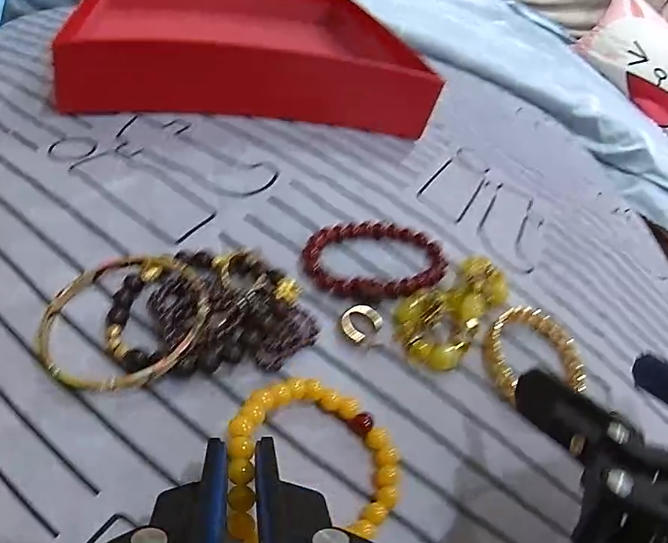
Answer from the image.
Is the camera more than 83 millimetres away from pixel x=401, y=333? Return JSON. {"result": true}
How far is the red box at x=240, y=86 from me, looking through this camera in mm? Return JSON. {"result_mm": 251}
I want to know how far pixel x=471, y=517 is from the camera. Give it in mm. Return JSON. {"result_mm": 143}
